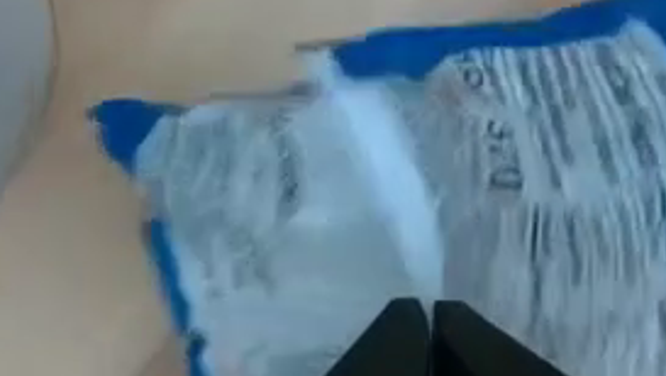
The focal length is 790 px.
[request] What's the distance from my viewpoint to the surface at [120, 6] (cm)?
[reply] 19.6
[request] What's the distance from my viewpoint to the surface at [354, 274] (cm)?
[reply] 14.6
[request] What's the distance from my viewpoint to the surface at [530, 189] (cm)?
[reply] 15.0
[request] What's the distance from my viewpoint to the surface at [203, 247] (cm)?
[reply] 15.4
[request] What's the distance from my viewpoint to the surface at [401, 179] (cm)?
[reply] 14.5
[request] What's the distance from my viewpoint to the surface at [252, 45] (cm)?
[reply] 19.1
